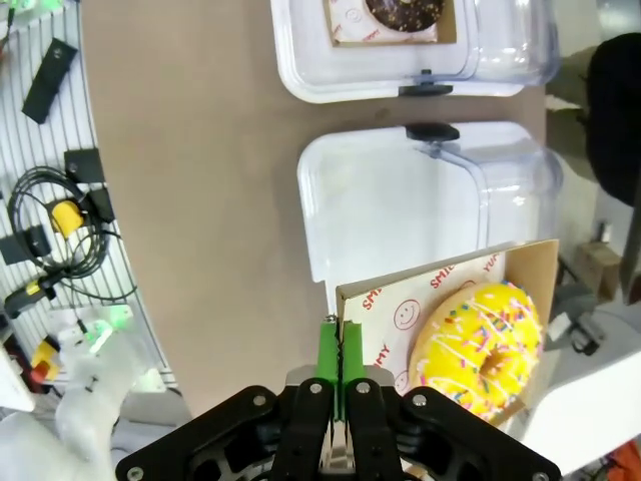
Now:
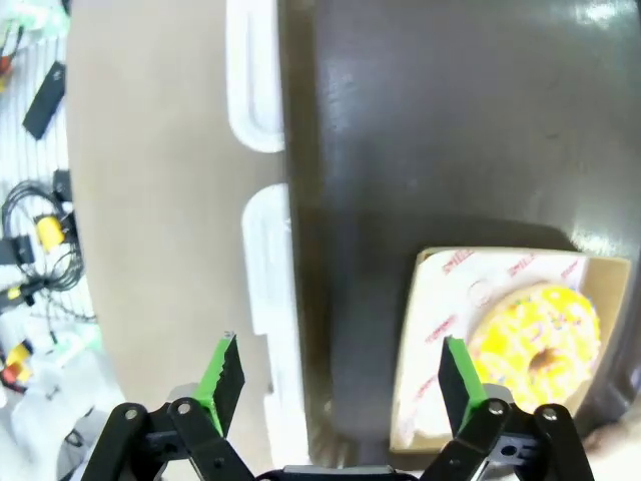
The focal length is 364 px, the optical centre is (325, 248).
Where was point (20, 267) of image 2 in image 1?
[35, 260]
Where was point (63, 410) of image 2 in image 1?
[106, 400]
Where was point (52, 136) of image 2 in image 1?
[58, 117]
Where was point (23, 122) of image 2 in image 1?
[22, 108]
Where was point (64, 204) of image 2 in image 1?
[79, 186]
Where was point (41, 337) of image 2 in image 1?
[67, 329]
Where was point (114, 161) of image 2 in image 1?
[149, 129]
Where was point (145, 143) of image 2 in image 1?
[184, 107]
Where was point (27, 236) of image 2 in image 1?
[40, 226]
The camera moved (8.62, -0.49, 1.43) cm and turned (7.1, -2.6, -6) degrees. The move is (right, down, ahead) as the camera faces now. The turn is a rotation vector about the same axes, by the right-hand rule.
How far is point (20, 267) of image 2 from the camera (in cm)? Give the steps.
Match in image 1: (35, 260)
Lens distortion: too large to triangulate
Depth by eye ≈ 58.1 cm
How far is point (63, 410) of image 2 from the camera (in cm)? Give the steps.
Match in image 1: (106, 400)
Lens distortion: too large to triangulate
Depth by eye ≈ 50.5 cm
